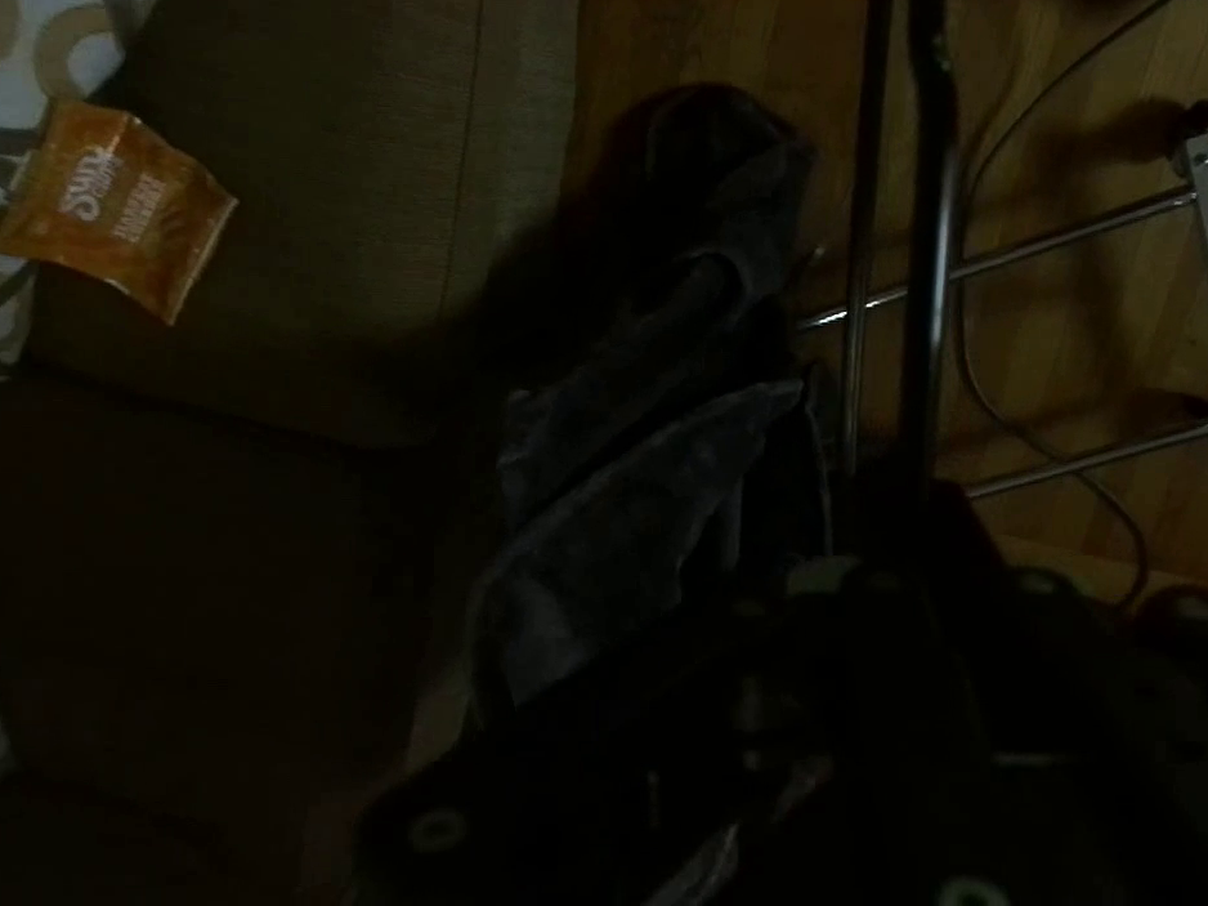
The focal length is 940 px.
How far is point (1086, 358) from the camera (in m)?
1.154
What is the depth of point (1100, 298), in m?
1.129
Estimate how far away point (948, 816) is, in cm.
7.8
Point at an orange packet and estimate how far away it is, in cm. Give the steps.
Position in the image: (119, 208)
Endpoints: (85, 272), (156, 134)
Apparent span = sqrt((156 - 85)**2 + (272 - 134)**2) = 155 px
Physical span ~ 12.9 cm
Distance = focal length * physical span / apparent span = 940 * 12.9 / 155 = 78.2 cm
